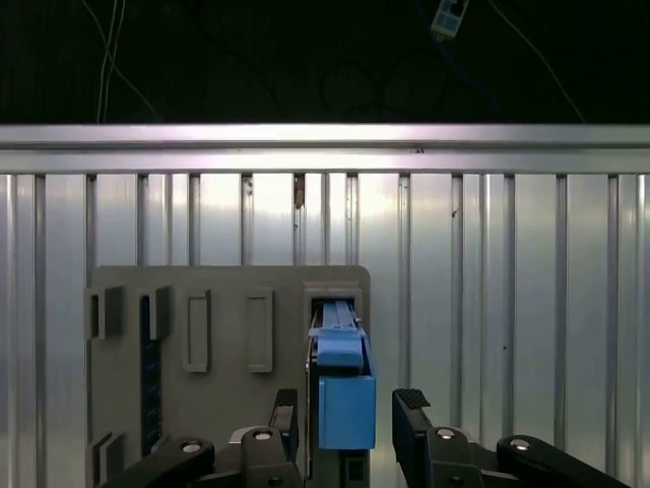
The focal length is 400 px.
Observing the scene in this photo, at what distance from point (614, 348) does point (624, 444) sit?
0.07m

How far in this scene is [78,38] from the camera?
1.15m

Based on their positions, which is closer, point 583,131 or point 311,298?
point 311,298

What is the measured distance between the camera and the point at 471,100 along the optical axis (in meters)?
1.13

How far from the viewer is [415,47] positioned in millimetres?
1131

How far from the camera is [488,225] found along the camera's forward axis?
1.005 ft

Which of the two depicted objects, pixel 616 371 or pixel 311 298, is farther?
pixel 616 371

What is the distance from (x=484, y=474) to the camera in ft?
0.35

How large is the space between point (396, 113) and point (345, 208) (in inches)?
36.14

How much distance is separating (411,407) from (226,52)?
47.66 inches

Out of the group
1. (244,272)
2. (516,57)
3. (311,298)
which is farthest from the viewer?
(516,57)

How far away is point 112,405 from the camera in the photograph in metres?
0.30

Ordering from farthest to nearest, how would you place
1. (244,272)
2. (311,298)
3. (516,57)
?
(516,57), (244,272), (311,298)

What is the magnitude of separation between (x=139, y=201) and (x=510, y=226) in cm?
28.4

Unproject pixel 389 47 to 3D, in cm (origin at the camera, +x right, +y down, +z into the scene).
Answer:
(18.9, -56.8, 113.2)

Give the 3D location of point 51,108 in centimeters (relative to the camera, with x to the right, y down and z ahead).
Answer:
(-78.2, -40.4, 114.9)

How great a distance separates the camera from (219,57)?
3.734ft

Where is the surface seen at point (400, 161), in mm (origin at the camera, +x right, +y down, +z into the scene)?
(59, -66, 305)

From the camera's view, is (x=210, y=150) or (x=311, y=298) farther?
(x=210, y=150)

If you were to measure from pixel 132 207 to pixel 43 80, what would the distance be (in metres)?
1.16

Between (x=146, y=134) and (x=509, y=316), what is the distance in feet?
1.02

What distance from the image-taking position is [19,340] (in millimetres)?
308

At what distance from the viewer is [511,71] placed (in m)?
1.13
